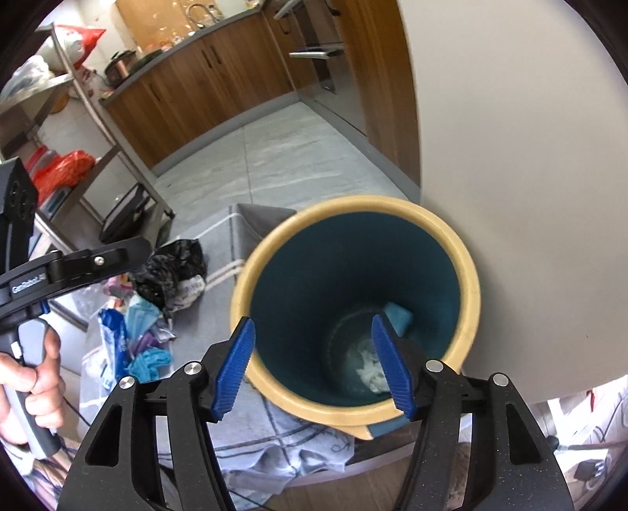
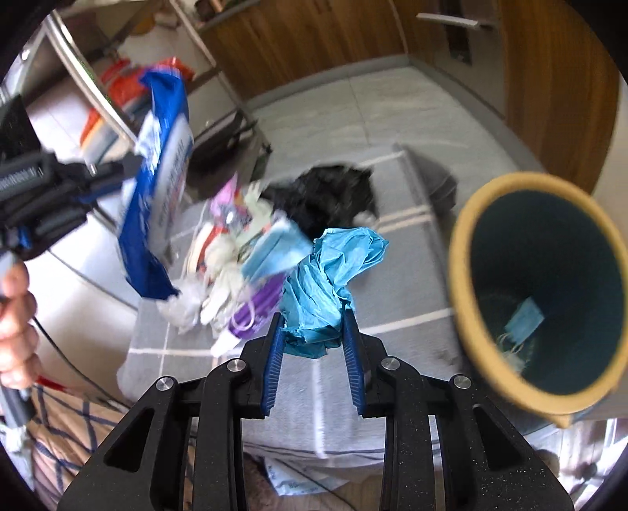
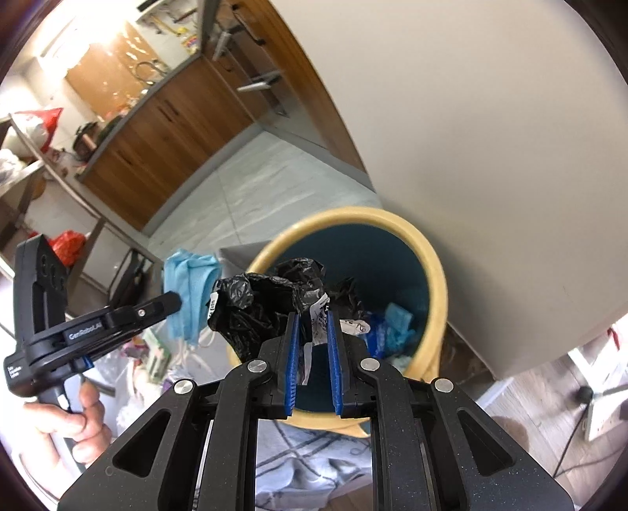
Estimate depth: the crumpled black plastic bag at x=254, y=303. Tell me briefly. About 151 mm from the camera.
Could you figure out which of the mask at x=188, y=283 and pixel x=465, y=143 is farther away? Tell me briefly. The mask at x=188, y=283.
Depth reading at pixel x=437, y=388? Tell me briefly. Looks like 63 mm.
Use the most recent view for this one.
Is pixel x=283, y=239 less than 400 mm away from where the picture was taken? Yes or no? yes
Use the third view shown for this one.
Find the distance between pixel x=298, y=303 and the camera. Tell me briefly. Close to 128 mm.
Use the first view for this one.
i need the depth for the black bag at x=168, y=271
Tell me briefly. 291 mm or so.
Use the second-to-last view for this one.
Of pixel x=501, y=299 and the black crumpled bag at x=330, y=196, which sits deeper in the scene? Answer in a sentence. It would be pixel x=501, y=299.
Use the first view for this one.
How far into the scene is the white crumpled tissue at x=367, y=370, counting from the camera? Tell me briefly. Roughly 386 mm.
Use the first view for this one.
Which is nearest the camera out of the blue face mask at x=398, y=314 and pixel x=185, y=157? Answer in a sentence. The closer one is the blue face mask at x=398, y=314.
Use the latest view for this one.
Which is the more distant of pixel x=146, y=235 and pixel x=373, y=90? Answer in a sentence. I'd go with pixel x=146, y=235.
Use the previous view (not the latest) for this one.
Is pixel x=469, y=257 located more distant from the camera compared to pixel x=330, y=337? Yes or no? yes
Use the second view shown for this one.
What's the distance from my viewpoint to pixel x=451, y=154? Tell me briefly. Roughly 595 mm.
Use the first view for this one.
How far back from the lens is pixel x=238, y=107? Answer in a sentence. I'd estimate 1338 mm.
